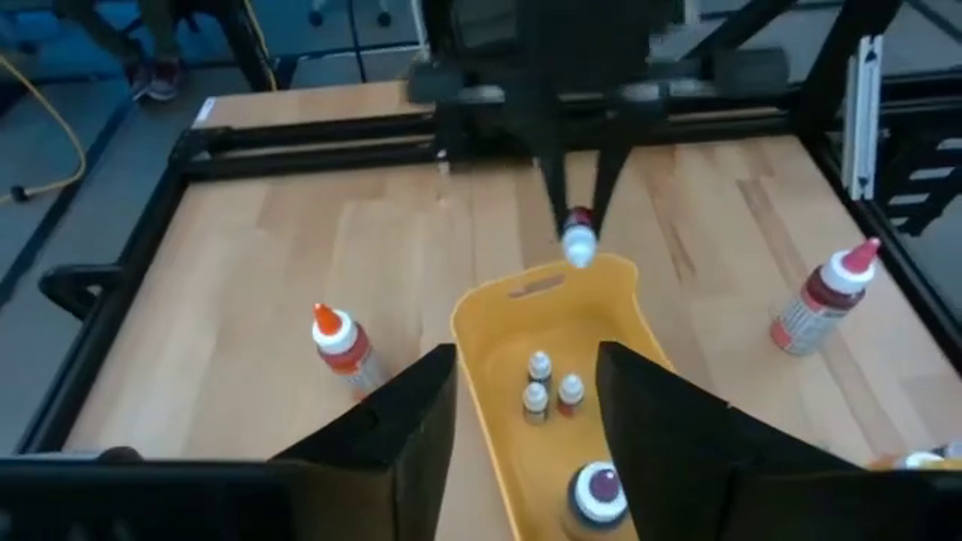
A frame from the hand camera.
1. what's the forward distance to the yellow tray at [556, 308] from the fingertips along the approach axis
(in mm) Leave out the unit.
271
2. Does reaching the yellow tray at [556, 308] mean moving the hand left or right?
right
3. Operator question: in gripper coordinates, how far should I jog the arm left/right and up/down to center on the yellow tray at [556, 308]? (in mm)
47 to the right, then 107 down
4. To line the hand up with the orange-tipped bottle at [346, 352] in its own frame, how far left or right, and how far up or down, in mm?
106 to the left, then 107 down
